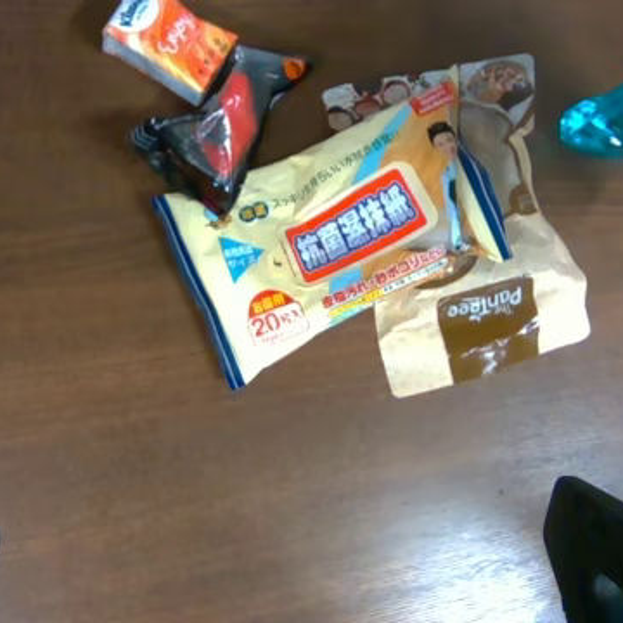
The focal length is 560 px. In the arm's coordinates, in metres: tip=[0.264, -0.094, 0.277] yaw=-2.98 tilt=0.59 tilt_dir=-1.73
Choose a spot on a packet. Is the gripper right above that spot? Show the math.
Packet: at (175, 45)
Where the gripper would land: (184, 404)
Gap right in the picture ≈ -0.014 m
Gap up in the picture ≈ 0.229 m
Picture right, in the arm's axes = (cos(yaw), sin(yaw)) = (cos(-2.98), sin(-2.98)) = (-0.987, -0.161)
Picture up, in the arm's axes = (-sin(yaw), cos(yaw)) = (0.161, -0.987)
Move = gap right × picture right + gap up × picture up = -0.014 × (-0.987, -0.161) + 0.229 × (0.161, -0.987) = (0.051, -0.224) m
New position = tip + move = (0.264, -0.094) + (0.051, -0.224) = (0.315, -0.318) m
Length of the move = √(0.051² + (-0.224)²) = 0.230 m
Lined up (within 0.02 m)? 0.230 ≥ 0.02, so no
